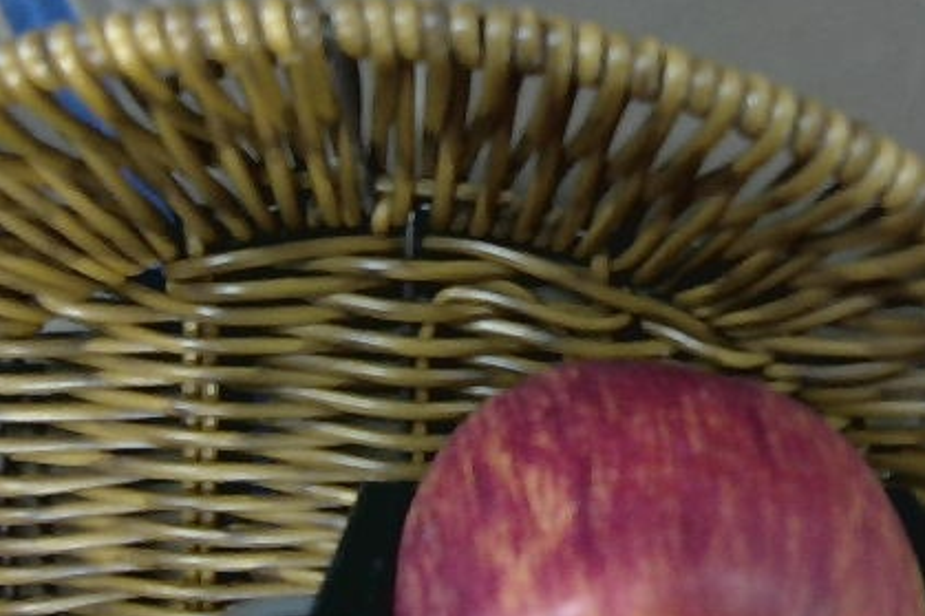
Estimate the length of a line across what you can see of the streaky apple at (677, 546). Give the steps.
Real size ≈ 5.4 cm
Edges: (402, 546), (908, 546)
Size in the image = 908 - 402 = 506 px
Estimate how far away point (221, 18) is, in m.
0.105
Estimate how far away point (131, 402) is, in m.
0.152
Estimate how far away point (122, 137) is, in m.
0.120
